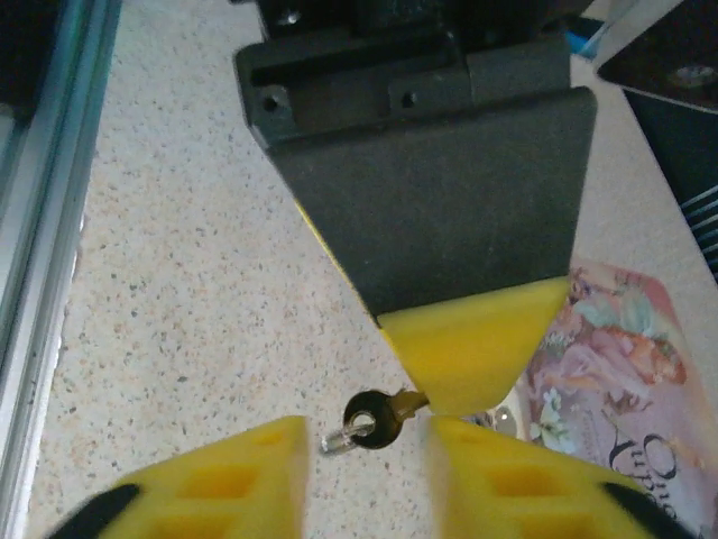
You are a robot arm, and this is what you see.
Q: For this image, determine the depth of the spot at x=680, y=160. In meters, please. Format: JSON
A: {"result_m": 0.645}
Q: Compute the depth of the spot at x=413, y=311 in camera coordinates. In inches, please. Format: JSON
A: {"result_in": 3.1}
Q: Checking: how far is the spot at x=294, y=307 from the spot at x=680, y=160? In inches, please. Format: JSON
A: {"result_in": 25.7}
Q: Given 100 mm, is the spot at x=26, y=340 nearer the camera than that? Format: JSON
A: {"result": false}
